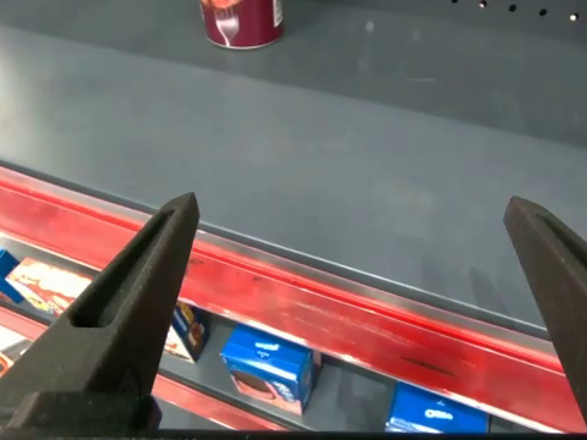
the spot at 45,216 vs the spot at 561,51 farther: the spot at 561,51
the spot at 549,54 depth (from camera): 11 inches
point-to-point distance the spot at 541,220–the spot at 561,51: 10 inches
greater camera distance (the spot at 174,38, the spot at 40,180): the spot at 174,38
